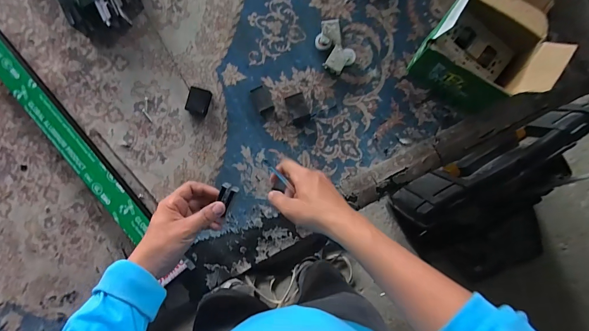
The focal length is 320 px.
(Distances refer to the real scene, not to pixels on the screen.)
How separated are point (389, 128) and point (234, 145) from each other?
0.27 meters

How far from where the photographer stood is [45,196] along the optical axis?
55.2cm

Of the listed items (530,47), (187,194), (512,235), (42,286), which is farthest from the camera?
(512,235)

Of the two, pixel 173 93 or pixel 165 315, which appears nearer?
pixel 173 93

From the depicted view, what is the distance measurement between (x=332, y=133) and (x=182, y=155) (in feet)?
0.86

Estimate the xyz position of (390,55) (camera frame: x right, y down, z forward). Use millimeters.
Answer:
(169, -194, 565)

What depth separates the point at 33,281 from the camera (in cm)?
54.1

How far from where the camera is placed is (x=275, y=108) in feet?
1.83

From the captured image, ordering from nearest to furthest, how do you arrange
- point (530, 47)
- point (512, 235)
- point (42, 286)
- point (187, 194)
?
1. point (187, 194)
2. point (530, 47)
3. point (42, 286)
4. point (512, 235)

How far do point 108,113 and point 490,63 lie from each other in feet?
2.13

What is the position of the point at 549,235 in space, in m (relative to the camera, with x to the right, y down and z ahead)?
(1.026, 0.279, 1.289)

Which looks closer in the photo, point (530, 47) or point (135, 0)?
point (530, 47)

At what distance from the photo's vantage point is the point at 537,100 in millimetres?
548

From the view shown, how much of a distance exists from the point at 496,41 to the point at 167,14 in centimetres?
55.9

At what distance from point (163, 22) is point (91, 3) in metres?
0.12

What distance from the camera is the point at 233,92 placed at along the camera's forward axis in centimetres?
56.3

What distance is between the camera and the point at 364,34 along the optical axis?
0.57m

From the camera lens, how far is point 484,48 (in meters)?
0.51

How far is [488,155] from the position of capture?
0.94m

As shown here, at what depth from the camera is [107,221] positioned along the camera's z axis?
54.7 cm

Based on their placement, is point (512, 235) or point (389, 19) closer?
point (389, 19)

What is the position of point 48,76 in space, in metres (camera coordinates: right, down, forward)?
(-0.437, -0.157, 0.570)

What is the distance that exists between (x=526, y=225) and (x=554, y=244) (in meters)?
0.16
